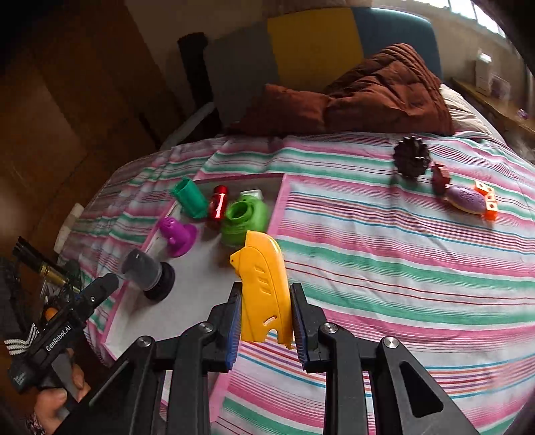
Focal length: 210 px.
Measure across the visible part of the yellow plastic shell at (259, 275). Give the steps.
Physical size ≈ 6.1 cm
Endpoints: (253, 231), (267, 333)
Apparent size = √((267 - 253)² + (333 - 231)²) = 103 px
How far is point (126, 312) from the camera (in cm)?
23.1
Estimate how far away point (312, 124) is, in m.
0.34
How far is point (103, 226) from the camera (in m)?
0.45
